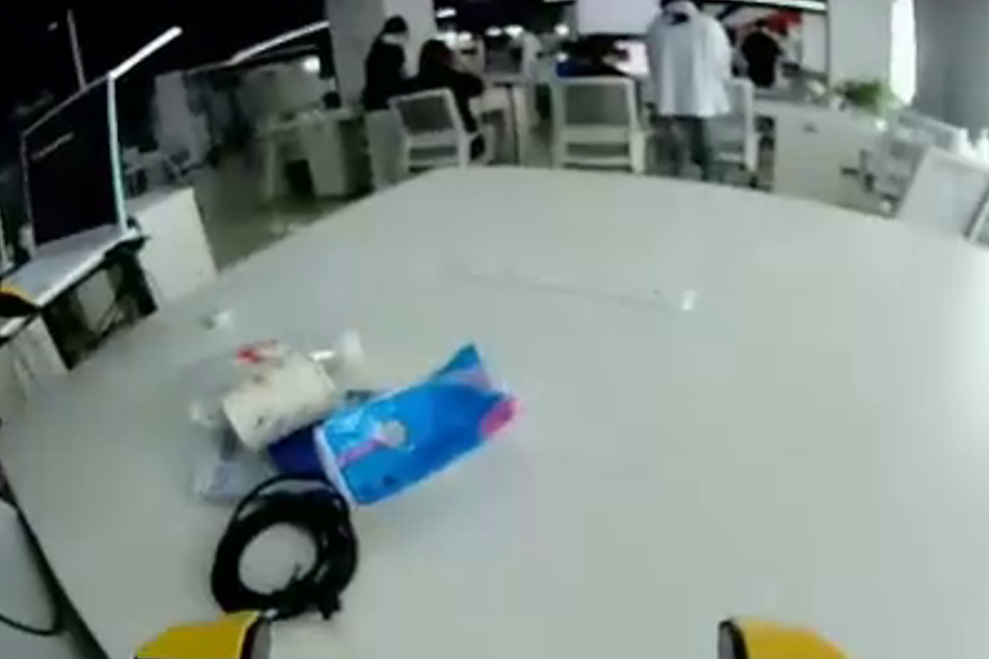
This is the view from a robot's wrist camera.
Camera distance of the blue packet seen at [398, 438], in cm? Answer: 36.0 centimetres
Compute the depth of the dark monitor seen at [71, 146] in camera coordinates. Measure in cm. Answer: 56.4 centimetres
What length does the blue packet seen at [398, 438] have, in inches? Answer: 5.2 inches
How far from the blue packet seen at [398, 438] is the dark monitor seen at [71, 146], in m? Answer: 0.744 metres
